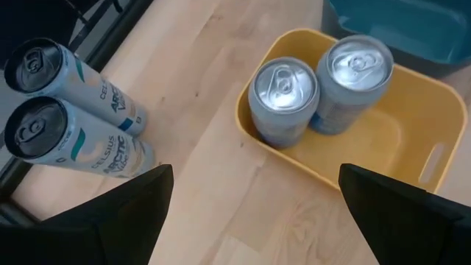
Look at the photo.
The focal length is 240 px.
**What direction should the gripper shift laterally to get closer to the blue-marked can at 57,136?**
left

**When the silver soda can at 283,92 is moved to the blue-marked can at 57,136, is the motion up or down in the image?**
down

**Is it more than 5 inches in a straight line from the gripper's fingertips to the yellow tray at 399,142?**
yes

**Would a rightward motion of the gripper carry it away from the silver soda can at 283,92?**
no

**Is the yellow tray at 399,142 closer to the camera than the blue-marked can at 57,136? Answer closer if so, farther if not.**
farther

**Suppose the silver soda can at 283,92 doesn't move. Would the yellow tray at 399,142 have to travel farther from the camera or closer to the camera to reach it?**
closer

